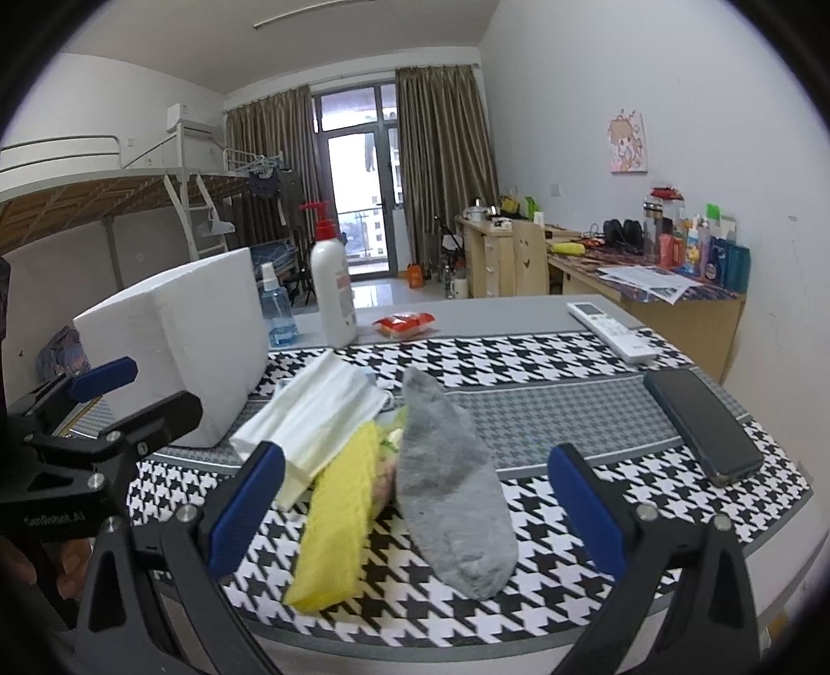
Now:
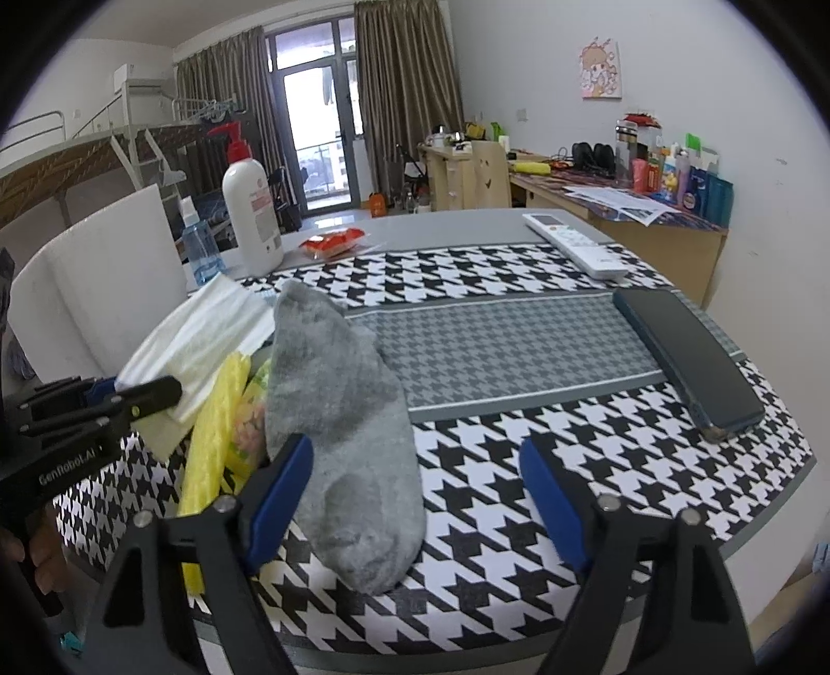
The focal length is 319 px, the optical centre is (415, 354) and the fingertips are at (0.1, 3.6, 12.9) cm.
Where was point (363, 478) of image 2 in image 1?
[472, 518]
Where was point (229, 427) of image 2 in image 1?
[370, 479]
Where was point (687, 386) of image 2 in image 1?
[699, 446]
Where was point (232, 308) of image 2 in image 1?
[345, 382]
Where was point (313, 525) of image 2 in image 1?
[435, 553]
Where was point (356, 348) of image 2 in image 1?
[460, 423]
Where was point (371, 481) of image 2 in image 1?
[478, 520]
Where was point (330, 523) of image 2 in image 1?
[451, 550]
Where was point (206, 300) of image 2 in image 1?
[322, 373]
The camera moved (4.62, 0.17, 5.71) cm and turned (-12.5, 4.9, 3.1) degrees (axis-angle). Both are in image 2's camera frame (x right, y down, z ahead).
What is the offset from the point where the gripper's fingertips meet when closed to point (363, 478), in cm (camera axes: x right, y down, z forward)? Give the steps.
Match in image 1: (472, 518)
Lens distortion: too large to triangulate
Depth ~ 13.4 cm
Right of the camera ~ -2.4 cm
Down from the camera ~ 5.6 cm
Offset = (right, down, depth) - fingertips = (-2.4, 5.6, 13.4) - (0.1, 3.6, 12.9) = (-2.5, 2.0, 0.5) cm
Between the fingers? no
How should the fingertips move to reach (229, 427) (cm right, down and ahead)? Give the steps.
Match in image 1: (370, 479)
Lens distortion: too large to triangulate
Depth ~ 12.1 cm
Right of the camera ~ -8.3 cm
Down from the camera ~ 3.2 cm
Offset = (right, down, depth) - fingertips = (-8.3, 3.2, 12.1) - (0.1, 3.6, 12.9) = (-8.4, -0.4, -0.8) cm
Between the fingers? no
